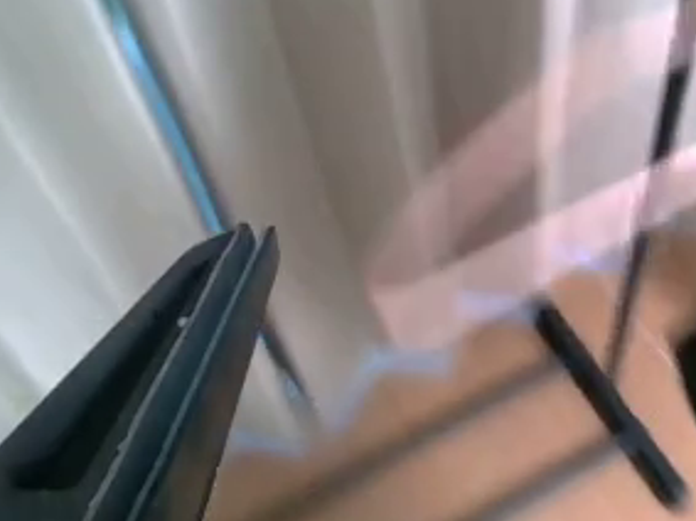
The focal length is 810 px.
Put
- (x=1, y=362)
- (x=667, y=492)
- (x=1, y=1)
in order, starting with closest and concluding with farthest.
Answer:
(x=1, y=1) < (x=1, y=362) < (x=667, y=492)

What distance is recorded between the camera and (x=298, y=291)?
104.8cm

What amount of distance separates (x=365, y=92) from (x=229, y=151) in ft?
0.51

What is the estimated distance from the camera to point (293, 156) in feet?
3.09

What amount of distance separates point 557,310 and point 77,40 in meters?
0.92

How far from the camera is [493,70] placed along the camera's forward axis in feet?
3.11

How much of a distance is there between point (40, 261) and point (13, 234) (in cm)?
4.8

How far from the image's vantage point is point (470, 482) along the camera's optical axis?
48.23 inches

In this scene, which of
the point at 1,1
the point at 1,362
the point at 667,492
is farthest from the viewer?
the point at 667,492

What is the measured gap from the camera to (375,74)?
0.84m

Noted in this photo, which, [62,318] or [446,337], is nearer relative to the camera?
[62,318]

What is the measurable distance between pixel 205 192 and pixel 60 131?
0.15 meters

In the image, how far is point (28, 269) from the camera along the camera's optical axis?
880mm

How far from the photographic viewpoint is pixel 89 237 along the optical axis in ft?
3.00

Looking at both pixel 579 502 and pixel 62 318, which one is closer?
pixel 62 318

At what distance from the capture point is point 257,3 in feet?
2.60

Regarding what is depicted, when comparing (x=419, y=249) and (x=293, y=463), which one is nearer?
(x=419, y=249)

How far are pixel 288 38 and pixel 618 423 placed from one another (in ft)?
2.55

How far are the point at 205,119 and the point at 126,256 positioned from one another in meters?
0.23

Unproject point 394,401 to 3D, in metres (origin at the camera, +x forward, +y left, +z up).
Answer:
(1.343, -0.083, -0.236)

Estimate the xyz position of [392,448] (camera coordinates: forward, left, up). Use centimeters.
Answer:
(128.8, -7.6, -30.2)

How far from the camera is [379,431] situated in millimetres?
1315

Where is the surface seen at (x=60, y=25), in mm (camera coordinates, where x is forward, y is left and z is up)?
(687, 219, 184)
